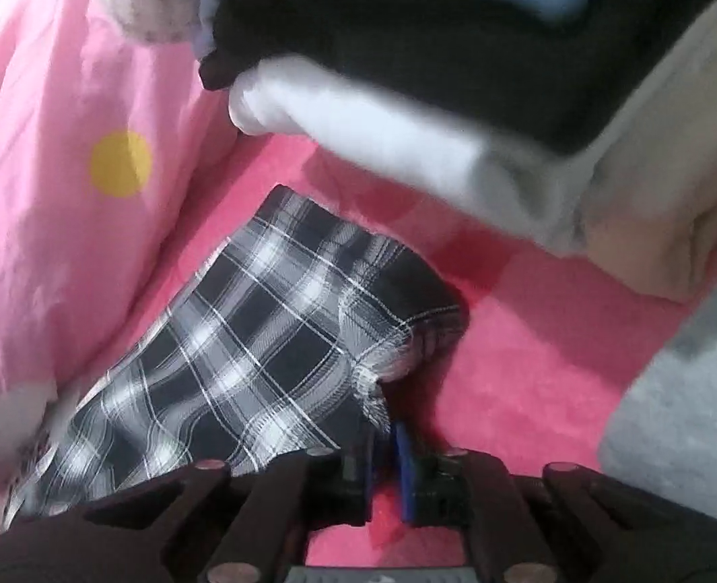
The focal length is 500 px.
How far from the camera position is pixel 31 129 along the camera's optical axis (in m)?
0.342

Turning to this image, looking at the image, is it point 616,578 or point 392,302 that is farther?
point 392,302

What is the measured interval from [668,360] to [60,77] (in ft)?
1.522

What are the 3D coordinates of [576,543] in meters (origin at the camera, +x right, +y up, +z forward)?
(0.033, -0.038, 0.065)

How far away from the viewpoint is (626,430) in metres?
0.098

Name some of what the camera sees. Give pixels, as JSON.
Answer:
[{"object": "pink bed sheet", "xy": [541, 354]}]

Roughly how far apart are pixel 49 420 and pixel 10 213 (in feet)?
0.573

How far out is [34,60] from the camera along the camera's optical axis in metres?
0.358

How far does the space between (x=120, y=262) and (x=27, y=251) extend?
0.079 m

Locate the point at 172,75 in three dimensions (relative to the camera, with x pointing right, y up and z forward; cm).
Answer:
(-16.2, 18.8, 38.7)

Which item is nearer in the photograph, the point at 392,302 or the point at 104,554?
the point at 104,554

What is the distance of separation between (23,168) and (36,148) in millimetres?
19

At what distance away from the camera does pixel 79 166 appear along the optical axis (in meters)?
0.346

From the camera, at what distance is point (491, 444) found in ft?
0.549

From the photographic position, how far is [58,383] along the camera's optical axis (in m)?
0.356

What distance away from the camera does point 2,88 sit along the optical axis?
0.349 m

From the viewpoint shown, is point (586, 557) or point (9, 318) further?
point (9, 318)

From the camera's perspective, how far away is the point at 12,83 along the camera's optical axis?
0.351m
